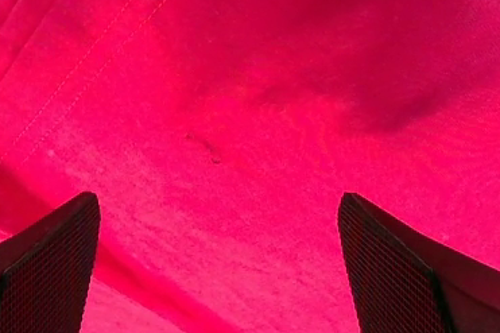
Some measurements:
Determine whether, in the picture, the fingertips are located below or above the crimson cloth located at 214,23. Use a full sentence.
In the picture, the fingertips are below the crimson cloth located at 214,23.
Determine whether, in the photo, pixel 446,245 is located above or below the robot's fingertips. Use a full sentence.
Pixel 446,245 appears below the robot's fingertips in the photo.
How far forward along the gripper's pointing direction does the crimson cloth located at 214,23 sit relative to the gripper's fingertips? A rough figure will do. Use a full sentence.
Looking down the gripper's axis, the fingertips are behind the crimson cloth located at 214,23 by 3 cm.
